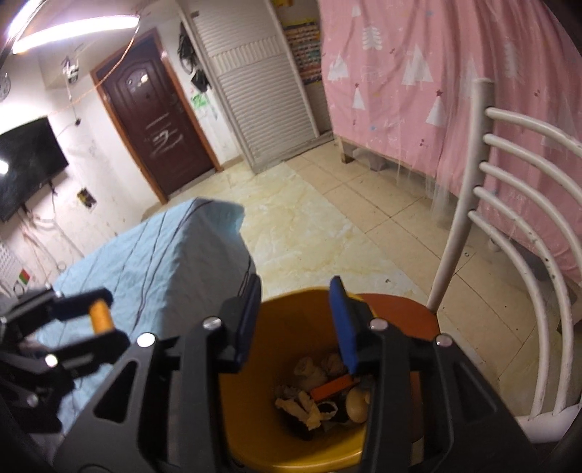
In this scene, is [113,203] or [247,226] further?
[113,203]

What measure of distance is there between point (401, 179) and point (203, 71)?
1.822 metres

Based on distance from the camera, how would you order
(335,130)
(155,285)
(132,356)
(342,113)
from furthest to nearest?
(335,130)
(342,113)
(155,285)
(132,356)

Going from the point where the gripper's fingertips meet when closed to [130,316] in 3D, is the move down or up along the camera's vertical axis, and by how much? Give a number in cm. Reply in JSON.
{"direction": "down", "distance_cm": 5.8}

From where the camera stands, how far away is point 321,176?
1753 millimetres

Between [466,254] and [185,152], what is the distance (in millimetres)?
2830

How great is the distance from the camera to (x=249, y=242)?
1.431 meters

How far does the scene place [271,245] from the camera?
4.412 feet

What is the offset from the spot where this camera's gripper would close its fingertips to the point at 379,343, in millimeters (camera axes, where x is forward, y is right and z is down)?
(-60, 30, 5)

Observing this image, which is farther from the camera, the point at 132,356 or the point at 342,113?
the point at 342,113

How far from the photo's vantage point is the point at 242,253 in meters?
0.412

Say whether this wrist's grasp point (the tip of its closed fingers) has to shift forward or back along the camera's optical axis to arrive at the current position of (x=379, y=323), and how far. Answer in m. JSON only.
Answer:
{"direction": "back", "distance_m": 0.053}

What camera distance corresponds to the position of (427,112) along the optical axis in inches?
31.81

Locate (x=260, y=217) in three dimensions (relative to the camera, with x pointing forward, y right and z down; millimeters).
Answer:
(1596, -244, -82)

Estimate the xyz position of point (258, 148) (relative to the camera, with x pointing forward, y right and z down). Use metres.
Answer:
(2.035, -0.347, -0.772)

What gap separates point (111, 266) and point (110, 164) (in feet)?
8.727

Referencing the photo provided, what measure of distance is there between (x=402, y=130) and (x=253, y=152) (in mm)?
1422

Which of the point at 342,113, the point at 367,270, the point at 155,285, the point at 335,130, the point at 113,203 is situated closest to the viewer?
the point at 155,285

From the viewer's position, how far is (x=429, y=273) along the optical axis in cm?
87.7

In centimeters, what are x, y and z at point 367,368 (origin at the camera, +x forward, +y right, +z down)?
(6.4, 2.5, 4.8)

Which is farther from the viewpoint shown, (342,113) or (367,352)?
(342,113)

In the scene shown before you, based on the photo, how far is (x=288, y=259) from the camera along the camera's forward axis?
122.4cm

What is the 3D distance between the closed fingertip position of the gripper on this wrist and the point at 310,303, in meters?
0.172

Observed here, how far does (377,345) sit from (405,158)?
48.81 inches

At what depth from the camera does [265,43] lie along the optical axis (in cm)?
147.3

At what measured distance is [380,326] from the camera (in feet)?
0.244

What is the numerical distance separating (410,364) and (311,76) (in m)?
2.355
